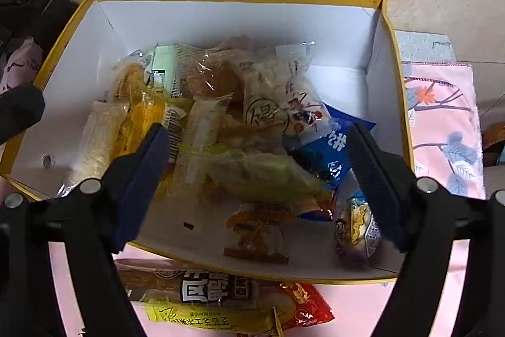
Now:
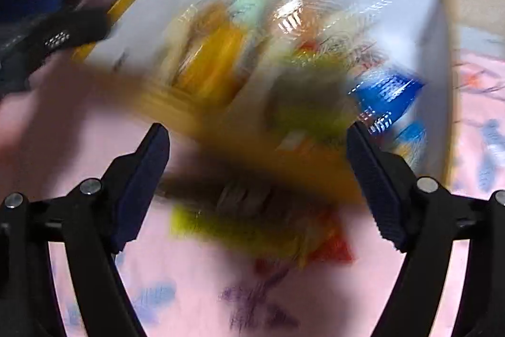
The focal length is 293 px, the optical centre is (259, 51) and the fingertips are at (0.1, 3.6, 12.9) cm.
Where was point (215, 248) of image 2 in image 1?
[194, 333]
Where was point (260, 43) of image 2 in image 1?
[185, 110]
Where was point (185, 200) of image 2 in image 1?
[153, 290]
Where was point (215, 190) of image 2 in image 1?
[178, 278]
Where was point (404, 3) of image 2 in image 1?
[338, 32]
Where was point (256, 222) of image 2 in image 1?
[226, 308]
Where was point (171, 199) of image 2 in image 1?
[140, 290]
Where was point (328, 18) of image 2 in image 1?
[253, 72]
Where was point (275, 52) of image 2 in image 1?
[202, 119]
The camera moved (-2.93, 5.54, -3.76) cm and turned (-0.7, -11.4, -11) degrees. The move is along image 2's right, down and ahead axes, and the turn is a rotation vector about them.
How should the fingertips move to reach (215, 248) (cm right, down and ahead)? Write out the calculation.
In image 1: (194, 333)
Lens distortion: too large to triangulate
Depth by eye ~ 22.9 cm
Right of the camera ~ -4.2 cm
Down from the camera ~ 18.5 cm
Offset = (right, down, depth) - fingertips = (-4.2, 18.5, 22.9) - (0.1, 3.6, 12.9) = (-4.3, 14.9, 10.0) cm
Would the fingertips close on that exact spot? no
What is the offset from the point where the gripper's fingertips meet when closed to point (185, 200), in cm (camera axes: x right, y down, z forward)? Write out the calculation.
In image 1: (153, 290)
Lens distortion: too large to triangulate
Depth by eye ~ 24.4 cm
Right of the camera ~ -7.0 cm
Down from the camera ~ 14.0 cm
Offset = (right, down, depth) - fingertips = (-7.0, 14.0, 24.4) - (0.1, 3.6, 12.9) = (-7.1, 10.4, 11.5) cm
Would the fingertips close on that exact spot? no
